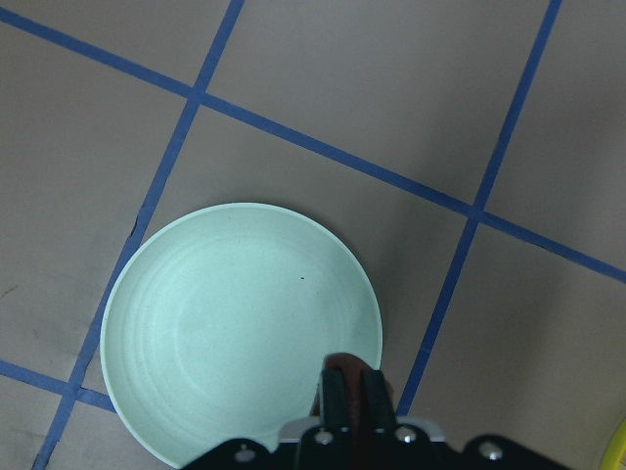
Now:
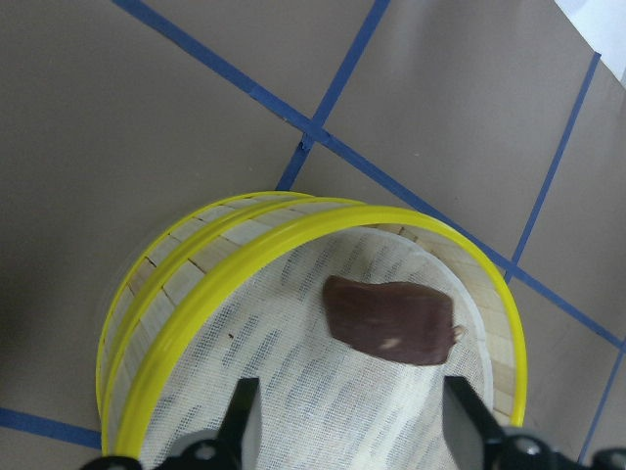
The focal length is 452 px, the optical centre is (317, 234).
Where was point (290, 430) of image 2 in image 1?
out of view
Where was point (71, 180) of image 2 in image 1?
[572, 390]
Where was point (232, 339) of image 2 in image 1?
out of view
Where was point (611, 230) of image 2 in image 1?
out of view
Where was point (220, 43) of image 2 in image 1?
out of view
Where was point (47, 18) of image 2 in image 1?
[551, 288]
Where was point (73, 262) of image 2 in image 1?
[577, 445]
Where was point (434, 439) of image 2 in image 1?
out of view
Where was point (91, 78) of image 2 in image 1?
[577, 320]
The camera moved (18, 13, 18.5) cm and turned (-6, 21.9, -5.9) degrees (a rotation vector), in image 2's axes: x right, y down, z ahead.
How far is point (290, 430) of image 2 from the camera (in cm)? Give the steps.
Same point in image 1: out of view, so can't triangulate
Estimated depth ≈ 23.9 cm
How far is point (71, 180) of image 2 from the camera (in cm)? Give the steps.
Same point in image 1: (572, 390)
Lens distortion: small
Corrected for the turn = (572, 390) rotated by (6, -21.9, 5.9) degrees = (361, 337)
Disparity in x = 361 - 71 = 290 px
Pixels from centre = 361 - 317 = 44 px
Depth = (focal length · move right - pixels from centre · move ahead) / disparity = (452 · 18 - 44 · 18.5) / 290 = (8136 - 814) / 290 = 7322 / 290 = 25.2 cm
